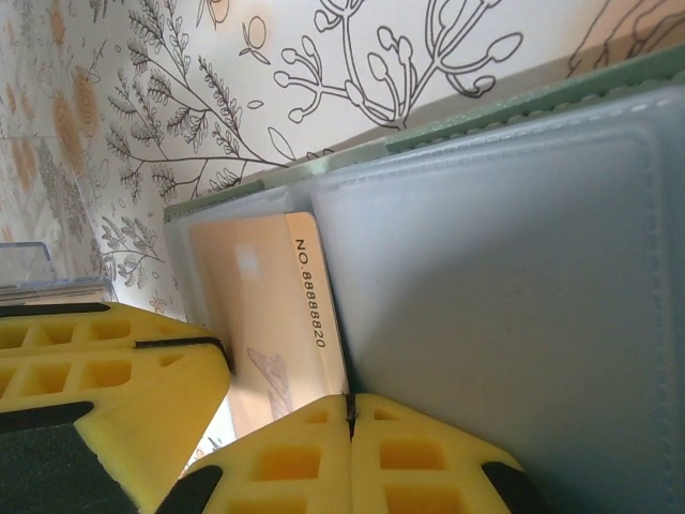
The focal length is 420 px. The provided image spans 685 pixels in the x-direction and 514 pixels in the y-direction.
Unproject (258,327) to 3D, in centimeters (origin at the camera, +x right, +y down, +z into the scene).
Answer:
(-2.4, 1.9, 11.5)

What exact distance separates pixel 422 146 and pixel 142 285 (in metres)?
0.163

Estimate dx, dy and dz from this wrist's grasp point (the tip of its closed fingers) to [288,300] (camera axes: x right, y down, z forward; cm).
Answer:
(-1.5, -2.5, 0.8)

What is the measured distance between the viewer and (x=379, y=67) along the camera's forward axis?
0.076 metres

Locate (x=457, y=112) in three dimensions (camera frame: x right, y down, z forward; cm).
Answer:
(1.8, -2.3, 6.8)

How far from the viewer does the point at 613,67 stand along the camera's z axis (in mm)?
51

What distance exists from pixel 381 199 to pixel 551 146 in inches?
1.20

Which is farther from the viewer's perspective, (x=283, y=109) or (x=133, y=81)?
(x=133, y=81)

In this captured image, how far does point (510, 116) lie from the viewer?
62 millimetres

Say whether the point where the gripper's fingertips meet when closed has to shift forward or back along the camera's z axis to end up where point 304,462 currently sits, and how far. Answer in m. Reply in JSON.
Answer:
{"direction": "back", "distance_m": 0.021}

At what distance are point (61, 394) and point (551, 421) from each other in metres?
0.098

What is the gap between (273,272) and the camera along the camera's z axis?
0.339ft

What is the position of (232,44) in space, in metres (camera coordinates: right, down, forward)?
(-0.028, -0.053, 0.103)

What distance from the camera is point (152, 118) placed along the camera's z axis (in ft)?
0.470

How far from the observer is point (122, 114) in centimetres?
16.0

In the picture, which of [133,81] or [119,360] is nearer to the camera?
[119,360]

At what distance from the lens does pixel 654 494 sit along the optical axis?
5.6cm

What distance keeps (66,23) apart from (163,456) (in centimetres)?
18.4

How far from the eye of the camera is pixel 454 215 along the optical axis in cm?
6.6

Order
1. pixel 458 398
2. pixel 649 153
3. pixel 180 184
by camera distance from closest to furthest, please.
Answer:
pixel 649 153 < pixel 458 398 < pixel 180 184

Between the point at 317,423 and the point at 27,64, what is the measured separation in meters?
0.275

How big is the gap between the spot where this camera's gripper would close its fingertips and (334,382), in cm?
0.8

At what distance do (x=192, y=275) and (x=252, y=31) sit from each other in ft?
0.268

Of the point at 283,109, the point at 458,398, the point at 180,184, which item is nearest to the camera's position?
the point at 458,398

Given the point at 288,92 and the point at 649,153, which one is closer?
the point at 649,153

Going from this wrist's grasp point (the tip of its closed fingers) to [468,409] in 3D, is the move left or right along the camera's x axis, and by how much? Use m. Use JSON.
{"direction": "right", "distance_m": 0.021}

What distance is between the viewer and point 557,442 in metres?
0.063
